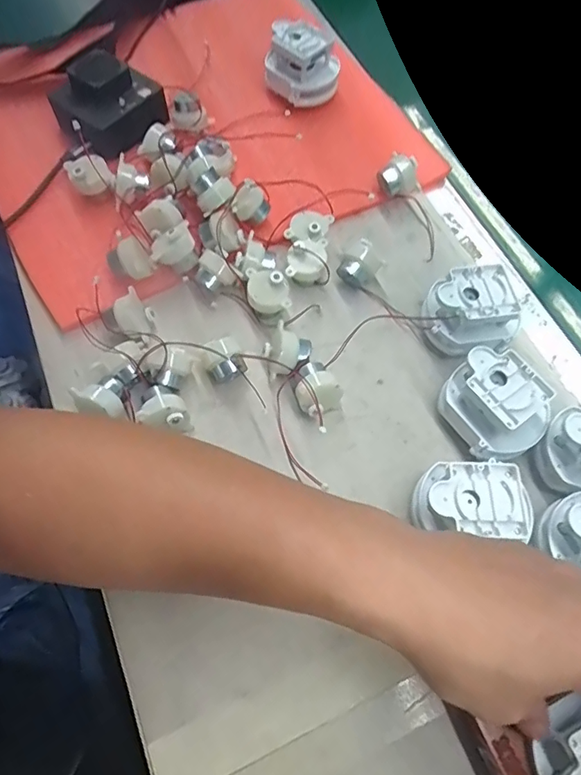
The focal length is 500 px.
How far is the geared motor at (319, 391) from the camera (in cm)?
35.2
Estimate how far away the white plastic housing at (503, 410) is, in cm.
34.3
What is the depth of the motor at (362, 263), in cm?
40.2
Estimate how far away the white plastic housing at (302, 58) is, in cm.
47.3
